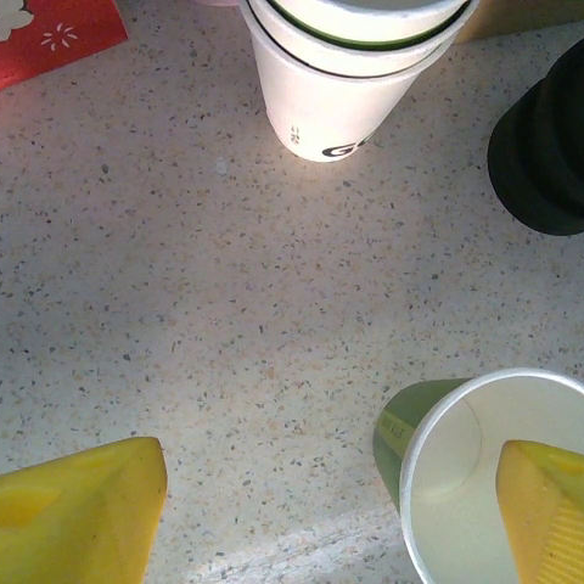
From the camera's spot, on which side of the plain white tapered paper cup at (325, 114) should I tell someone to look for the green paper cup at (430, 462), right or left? Right
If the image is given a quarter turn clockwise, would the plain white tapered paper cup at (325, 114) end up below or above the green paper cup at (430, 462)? Above
